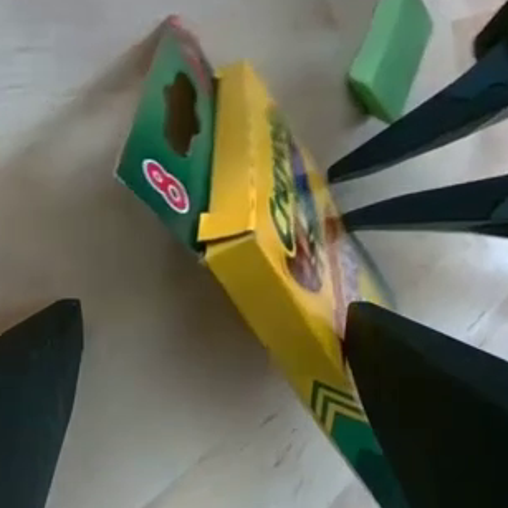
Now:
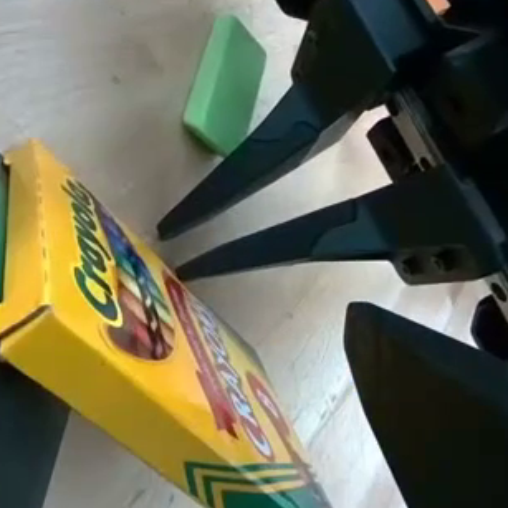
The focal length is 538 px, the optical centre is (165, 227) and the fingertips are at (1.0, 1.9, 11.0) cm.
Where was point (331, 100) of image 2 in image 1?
out of view
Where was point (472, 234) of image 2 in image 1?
out of view
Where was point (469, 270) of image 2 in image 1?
out of view
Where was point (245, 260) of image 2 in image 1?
[420, 214]
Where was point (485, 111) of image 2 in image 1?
out of view
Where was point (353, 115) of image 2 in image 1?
out of view
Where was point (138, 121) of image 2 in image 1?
[304, 73]
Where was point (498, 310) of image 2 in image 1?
out of view
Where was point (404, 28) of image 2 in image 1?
out of view
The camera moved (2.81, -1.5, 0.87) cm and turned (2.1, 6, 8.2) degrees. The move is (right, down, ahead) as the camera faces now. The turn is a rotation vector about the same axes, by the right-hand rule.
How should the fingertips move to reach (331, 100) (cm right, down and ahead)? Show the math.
Same point in image 1: out of view, so can't triangulate
Estimated depth ≈ 14.1 cm
Right of the camera = (x − centre x) × depth ÷ focal length = (331 − 165) × 14.1 ÷ 538 = 4.4 cm
Down from the camera = (y − centre y) × depth ÷ focal length = (100 − 227) × 14.1 ÷ 538 = -3.3 cm
From the fingertips = (right, down, depth) − fingertips = (4.4, -3.3, 14.1) − (1.0, 1.9, 11.0) = (3.4, -5.2, 3.1) cm
If I closed now, would that point be between the fingertips? no
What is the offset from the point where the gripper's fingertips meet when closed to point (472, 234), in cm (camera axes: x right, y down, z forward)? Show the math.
Same point in image 1: out of view, so can't triangulate
Estimated depth ≈ 12.3 cm
Right of the camera = (x − centre x) × depth ÷ focal length = (472 − 165) × 12.3 ÷ 538 = 7.0 cm
Down from the camera = (y − centre y) × depth ÷ focal length = (234 − 227) × 12.3 ÷ 538 = 0.2 cm
From the fingertips = (right, down, depth) − fingertips = (7.0, 0.2, 12.3) − (1.0, 1.9, 11.0) = (6.0, -1.7, 1.3) cm
If I closed now, would that point be between the fingertips? no
